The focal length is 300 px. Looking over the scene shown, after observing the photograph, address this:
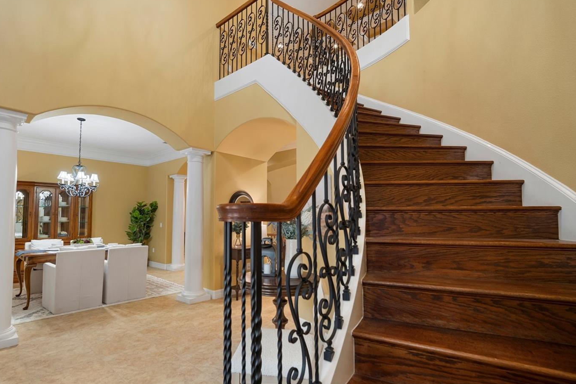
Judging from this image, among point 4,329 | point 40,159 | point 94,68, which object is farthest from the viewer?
point 40,159

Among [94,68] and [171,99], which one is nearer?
[94,68]

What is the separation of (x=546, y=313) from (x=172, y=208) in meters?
7.31

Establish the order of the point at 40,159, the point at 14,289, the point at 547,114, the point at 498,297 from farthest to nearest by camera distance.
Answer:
the point at 40,159 > the point at 14,289 > the point at 547,114 > the point at 498,297

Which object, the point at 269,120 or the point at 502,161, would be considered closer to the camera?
the point at 502,161

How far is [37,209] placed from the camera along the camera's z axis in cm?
617

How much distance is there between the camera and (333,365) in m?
1.16

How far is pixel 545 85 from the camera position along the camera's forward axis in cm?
212

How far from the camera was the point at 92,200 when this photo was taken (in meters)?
7.02

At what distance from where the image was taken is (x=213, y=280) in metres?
4.59

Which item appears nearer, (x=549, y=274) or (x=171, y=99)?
(x=549, y=274)

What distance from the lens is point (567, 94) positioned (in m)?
1.97

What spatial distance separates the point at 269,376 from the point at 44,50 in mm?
3876

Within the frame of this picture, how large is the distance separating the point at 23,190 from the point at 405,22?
755 centimetres

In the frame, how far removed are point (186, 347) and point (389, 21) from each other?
6519 mm

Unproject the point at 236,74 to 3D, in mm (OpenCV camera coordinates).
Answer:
(-773, -1735, 4485)

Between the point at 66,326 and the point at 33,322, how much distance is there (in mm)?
515

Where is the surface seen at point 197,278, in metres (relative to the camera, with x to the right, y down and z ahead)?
(-1.37, 1.30, 4.41)

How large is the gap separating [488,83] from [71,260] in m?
5.05

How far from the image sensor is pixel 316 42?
3389mm

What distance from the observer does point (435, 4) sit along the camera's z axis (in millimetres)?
3201

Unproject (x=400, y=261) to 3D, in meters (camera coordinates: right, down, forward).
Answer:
(0.60, 0.38, 1.64)

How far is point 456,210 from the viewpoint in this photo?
180 cm
